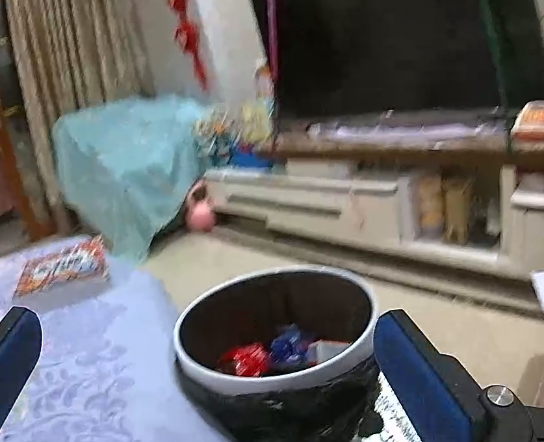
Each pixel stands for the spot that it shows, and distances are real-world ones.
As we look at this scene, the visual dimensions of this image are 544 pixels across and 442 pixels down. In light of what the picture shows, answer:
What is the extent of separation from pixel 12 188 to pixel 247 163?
187.7cm

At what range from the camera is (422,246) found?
1.282m

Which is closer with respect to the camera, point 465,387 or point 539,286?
point 465,387

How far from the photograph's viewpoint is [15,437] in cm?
27.5

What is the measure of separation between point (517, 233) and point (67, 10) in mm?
2987

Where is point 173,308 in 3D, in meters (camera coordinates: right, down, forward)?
(-0.126, 0.116, 0.507)

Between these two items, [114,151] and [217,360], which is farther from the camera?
[114,151]

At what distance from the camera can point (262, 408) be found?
0.288 m

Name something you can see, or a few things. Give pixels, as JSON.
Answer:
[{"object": "round white-rimmed trash bin", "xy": [275, 372]}]

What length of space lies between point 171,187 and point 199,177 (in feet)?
0.568

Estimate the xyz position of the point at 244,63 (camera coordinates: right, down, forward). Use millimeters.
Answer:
(-138, -875, 2109)

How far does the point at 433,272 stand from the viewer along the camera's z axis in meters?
1.314

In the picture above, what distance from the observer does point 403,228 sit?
52.18 inches

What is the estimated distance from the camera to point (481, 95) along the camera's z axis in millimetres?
1110

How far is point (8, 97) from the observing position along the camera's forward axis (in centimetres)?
238.0

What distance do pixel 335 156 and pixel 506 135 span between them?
2.107 ft

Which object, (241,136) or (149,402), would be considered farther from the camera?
(241,136)

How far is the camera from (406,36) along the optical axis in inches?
47.71
